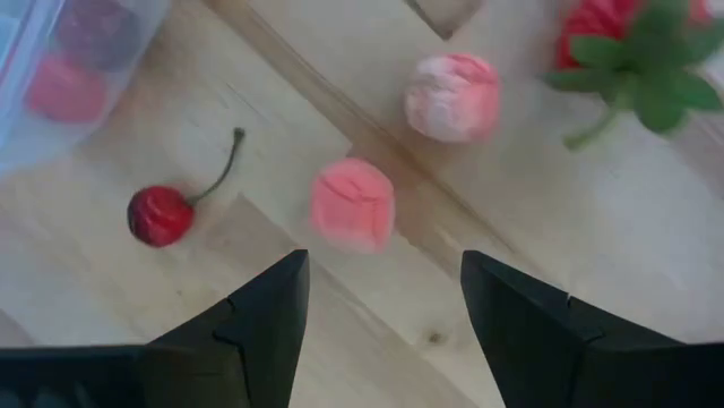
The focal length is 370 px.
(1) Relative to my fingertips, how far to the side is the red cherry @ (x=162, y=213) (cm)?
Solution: I'd say 8.0 cm left.
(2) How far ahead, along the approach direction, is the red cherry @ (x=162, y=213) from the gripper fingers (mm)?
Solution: Looks like 24 mm.
